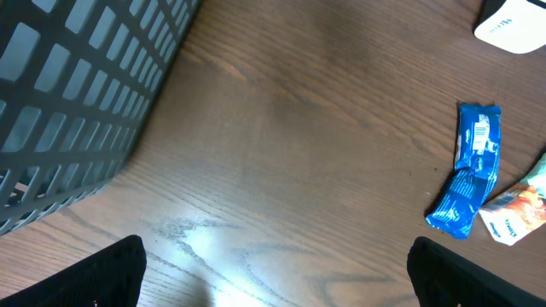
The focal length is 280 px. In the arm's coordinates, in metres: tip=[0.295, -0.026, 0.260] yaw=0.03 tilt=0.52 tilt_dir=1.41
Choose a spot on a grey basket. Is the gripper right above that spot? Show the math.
Grey basket: pixel (88, 49)
Where the gripper would land: (251, 189)
Error right in the picture: about -0.111 m
Error up in the picture: about 0.102 m
Picture right, in the arm's axes = (cos(yaw), sin(yaw)) = (cos(0.03), sin(0.03)) = (1.000, 0.030)
Picture up, in the arm's axes = (-sin(yaw), cos(yaw)) = (-0.030, 1.000)
Move = error right * picture right + error up * picture up = -0.111 * (1.000, 0.030) + 0.102 * (-0.030, 1.000) = (-0.114, 0.099) m
New position = tip + move = (0.295, -0.026) + (-0.114, 0.099) = (0.181, 0.073) m
Length of the move = sqrt((-0.114)^2 + 0.099^2) = 0.151 m
Lined up (within 0.02 m)? 0.151 >= 0.02, so no
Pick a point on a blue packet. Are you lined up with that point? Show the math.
Blue packet: pixel (473, 182)
Where the gripper would land: (251, 189)
Error right in the picture: about 0.296 m
Error up in the picture: about 0.012 m
Picture right, in the arm's axes = (cos(yaw), sin(yaw)) = (cos(0.03), sin(0.03)) = (1.000, 0.030)
Picture up, in the arm's axes = (-sin(yaw), cos(yaw)) = (-0.030, 1.000)
Move = error right * picture right + error up * picture up = 0.296 * (1.000, 0.030) + 0.012 * (-0.030, 1.000) = (0.296, 0.021) m
New position = tip + move = (0.295, -0.026) + (0.296, 0.021) = (0.591, -0.005) m
Length of the move = sqrt(0.296^2 + 0.021^2) = 0.297 m
Lined up (within 0.02 m)? 0.297 >= 0.02, so no
